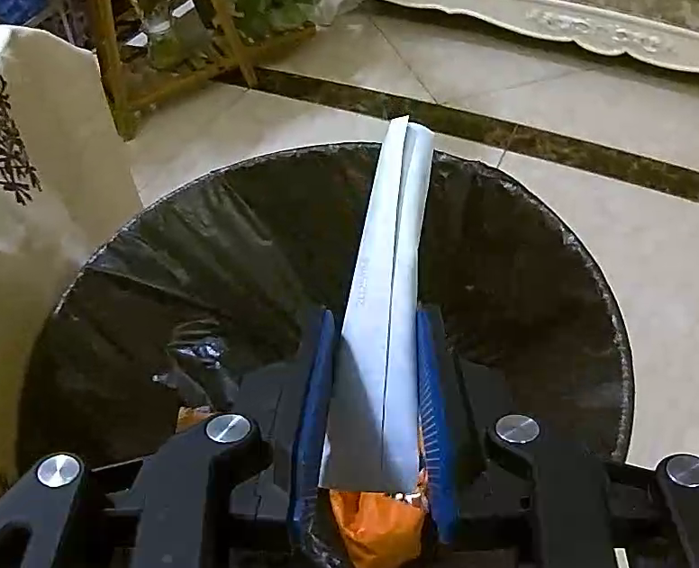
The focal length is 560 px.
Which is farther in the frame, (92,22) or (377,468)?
(92,22)

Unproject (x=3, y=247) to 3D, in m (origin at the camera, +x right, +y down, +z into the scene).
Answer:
(-0.167, -0.011, 0.231)

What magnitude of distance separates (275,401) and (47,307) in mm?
218

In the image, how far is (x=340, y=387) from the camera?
0.376 feet

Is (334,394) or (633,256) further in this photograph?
(633,256)

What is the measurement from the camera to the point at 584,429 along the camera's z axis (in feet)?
0.653

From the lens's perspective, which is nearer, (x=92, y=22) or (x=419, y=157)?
(x=419, y=157)

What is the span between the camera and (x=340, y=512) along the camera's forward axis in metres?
0.220

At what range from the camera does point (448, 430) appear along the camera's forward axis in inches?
3.32

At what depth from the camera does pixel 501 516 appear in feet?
0.228

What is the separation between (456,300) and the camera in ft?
1.083

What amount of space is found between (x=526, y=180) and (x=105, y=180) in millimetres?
827

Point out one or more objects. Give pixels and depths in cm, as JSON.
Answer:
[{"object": "folded white paper", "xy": [388, 289], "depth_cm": 12.3}]

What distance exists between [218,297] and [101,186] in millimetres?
197

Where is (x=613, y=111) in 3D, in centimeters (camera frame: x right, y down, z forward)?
(61.3, -38.3, 113.6)

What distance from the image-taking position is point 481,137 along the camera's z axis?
3.715ft

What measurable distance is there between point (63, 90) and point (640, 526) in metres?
0.443

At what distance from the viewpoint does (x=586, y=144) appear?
42.49 inches
